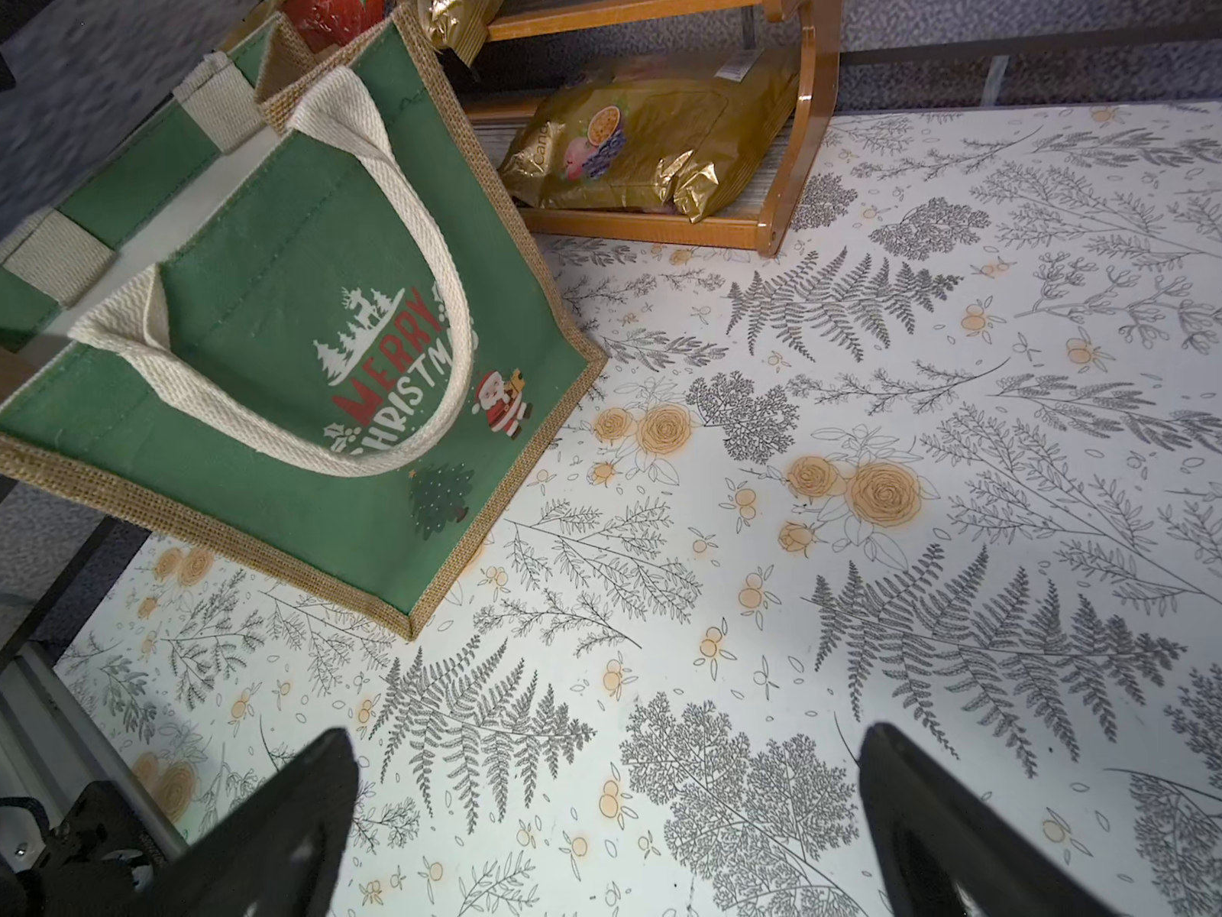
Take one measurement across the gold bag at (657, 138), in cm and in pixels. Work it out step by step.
True size ≈ 24.9 cm
Opposite edges: (511, 146), (777, 132)
Size in pixels = √((777 − 511)² + (146 − 132)²) = 266 px
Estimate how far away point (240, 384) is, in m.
0.230
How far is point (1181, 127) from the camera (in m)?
0.349
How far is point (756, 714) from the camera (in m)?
0.278
